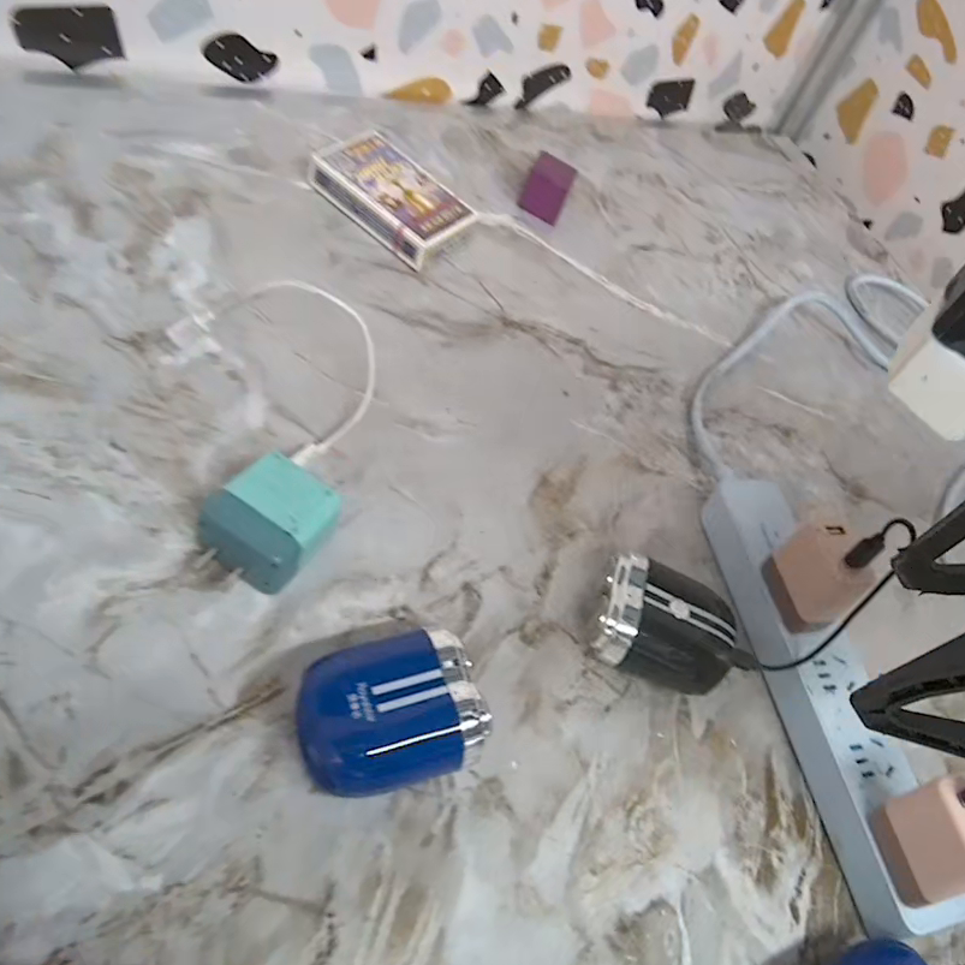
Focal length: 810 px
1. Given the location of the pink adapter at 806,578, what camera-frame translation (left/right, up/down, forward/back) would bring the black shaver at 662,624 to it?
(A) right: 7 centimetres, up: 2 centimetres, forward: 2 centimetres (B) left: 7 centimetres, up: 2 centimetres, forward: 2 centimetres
(A)
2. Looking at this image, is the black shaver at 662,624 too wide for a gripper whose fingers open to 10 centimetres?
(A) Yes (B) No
(B)
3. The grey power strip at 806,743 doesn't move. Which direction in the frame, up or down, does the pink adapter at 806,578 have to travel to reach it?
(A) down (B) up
(A)
